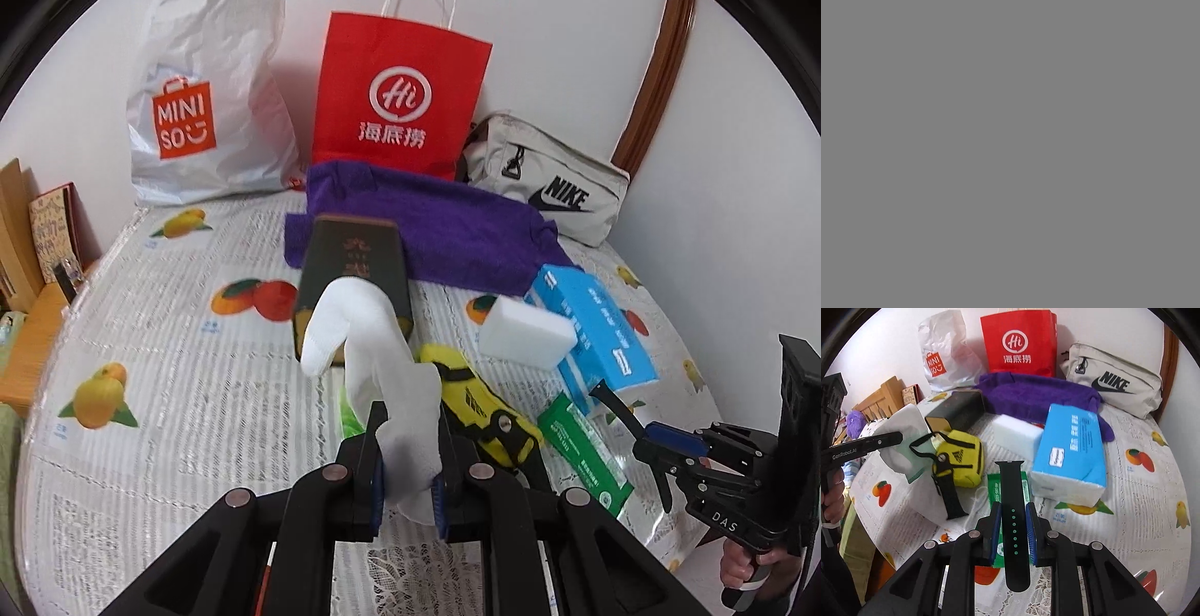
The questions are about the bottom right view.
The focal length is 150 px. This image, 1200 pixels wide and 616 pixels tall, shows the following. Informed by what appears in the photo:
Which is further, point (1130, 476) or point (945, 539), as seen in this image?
point (1130, 476)

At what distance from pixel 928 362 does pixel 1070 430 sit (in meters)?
0.55

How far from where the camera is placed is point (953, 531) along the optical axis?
6.64 inches

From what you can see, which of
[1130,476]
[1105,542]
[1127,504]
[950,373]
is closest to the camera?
[1105,542]

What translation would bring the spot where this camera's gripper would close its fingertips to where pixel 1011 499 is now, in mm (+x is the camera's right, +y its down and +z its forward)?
(-3, -10, -2)

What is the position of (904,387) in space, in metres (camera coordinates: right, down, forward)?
(-0.739, -0.560, 0.669)

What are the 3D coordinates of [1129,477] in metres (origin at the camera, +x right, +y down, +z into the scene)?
(0.202, 0.014, 0.196)

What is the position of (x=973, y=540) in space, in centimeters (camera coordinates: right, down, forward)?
(-2.2, 3.8, 7.0)

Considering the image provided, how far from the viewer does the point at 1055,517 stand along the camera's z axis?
17.3 cm

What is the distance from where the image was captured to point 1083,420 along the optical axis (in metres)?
0.20

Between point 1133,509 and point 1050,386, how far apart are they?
40.2cm

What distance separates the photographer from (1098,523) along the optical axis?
16.0cm

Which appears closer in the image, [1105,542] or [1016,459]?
[1105,542]

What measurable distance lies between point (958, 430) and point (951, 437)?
4.2 cm

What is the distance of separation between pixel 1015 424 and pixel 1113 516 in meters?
0.20

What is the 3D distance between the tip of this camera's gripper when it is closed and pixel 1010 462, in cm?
5.2

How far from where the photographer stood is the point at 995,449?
25.7 cm

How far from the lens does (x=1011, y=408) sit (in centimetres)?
29.4

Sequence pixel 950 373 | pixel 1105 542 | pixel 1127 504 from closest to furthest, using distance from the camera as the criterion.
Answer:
1. pixel 1105 542
2. pixel 1127 504
3. pixel 950 373

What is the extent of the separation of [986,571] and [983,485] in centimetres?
12.1

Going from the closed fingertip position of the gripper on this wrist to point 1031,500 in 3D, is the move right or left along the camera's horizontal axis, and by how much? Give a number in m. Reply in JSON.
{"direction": "right", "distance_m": 0.023}

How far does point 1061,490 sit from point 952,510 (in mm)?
139

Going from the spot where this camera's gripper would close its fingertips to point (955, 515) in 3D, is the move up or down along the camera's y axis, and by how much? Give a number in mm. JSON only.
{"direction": "down", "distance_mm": 25}

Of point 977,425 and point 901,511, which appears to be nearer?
point 901,511

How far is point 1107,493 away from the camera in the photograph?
184 millimetres

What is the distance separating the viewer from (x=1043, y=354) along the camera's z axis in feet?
1.11

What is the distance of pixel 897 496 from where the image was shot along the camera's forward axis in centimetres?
20.5
